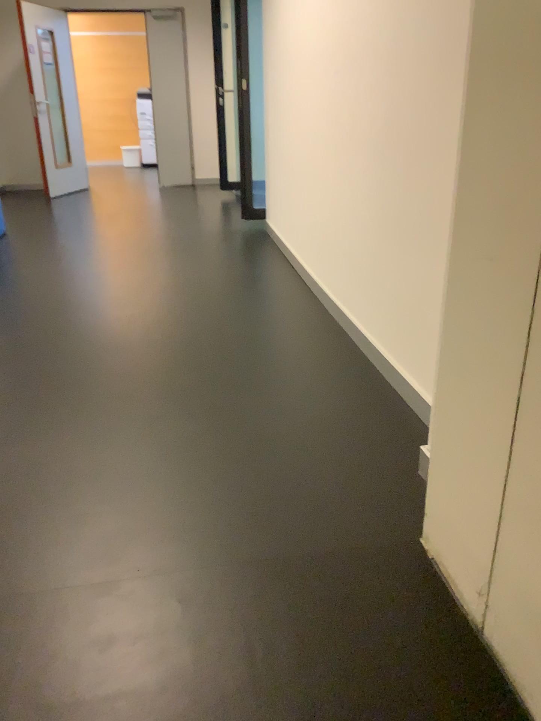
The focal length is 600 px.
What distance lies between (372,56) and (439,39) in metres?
0.63

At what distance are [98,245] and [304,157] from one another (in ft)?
6.21

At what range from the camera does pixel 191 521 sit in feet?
4.87

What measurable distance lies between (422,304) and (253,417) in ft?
2.14

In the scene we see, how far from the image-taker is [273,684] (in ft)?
3.47

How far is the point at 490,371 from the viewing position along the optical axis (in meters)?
1.01

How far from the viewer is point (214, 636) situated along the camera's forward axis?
3.79 ft

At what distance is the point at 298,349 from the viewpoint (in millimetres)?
2514

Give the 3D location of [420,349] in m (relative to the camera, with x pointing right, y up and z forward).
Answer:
(0.48, 0.01, 1.92)

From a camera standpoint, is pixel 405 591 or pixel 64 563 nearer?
pixel 405 591

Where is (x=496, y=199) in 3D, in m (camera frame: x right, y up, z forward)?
(0.36, 0.24, 0.96)

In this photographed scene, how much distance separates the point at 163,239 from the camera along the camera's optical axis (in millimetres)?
4594

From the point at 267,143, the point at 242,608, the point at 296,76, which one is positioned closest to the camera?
the point at 242,608

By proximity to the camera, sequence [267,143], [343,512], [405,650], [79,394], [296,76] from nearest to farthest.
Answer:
[405,650] → [343,512] → [79,394] → [296,76] → [267,143]

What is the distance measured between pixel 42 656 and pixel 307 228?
8.57 feet

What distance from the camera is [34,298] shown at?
3.25m

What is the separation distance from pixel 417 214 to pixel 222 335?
114 centimetres

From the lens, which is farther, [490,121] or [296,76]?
[296,76]

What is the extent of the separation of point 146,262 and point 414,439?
264 cm

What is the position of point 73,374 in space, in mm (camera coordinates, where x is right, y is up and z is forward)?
(-759, -85, 2322)

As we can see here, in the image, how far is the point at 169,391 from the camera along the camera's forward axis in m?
2.17

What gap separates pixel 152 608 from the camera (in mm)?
1221
